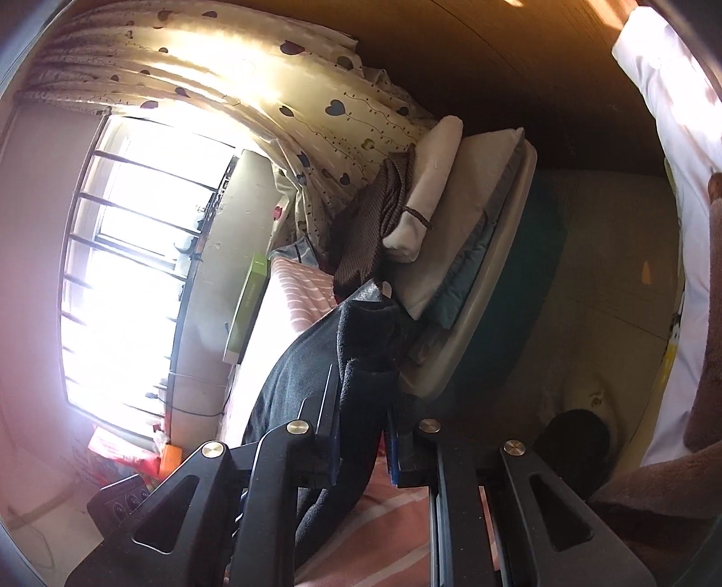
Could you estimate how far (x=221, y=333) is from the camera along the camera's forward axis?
0.795 metres

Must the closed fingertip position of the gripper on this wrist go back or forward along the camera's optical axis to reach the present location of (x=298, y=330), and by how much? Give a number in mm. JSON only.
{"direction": "forward", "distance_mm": 151}

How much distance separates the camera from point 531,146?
45.2 centimetres

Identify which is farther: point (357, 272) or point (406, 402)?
point (357, 272)

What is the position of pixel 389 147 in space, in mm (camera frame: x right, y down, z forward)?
(85, -429, 678)

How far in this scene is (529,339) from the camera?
0.632 metres

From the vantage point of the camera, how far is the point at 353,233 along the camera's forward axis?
2.217ft

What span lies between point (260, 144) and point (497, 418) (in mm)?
908

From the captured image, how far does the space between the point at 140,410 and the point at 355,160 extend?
1209 mm

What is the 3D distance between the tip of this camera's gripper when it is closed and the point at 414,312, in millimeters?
455

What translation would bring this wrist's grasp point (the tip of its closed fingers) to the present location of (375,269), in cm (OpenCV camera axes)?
(3.4, -10.6, 44.8)

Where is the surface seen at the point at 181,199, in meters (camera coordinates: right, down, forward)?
(-0.533, -0.309, 0.666)

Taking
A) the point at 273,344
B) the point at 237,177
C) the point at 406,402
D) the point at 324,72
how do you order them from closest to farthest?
the point at 406,402 < the point at 273,344 < the point at 324,72 < the point at 237,177

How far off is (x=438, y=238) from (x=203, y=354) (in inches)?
30.55

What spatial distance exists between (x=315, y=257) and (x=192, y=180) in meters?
0.446

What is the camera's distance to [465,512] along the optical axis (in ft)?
0.151

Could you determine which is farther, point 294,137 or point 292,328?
point 294,137

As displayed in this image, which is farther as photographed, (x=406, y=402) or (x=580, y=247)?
(x=580, y=247)

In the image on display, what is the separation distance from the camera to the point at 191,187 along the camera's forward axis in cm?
66.2

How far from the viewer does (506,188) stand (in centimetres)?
46.4

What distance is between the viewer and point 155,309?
72.2 cm

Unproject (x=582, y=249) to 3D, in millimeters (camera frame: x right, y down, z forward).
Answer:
(594, -143, 549)

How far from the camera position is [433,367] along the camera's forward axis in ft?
1.821

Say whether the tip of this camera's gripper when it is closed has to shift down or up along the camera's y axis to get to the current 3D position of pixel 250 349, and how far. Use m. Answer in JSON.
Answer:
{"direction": "down", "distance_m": 0.058}

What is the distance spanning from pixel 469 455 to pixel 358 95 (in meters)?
0.766

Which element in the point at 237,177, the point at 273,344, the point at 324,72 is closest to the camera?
the point at 273,344
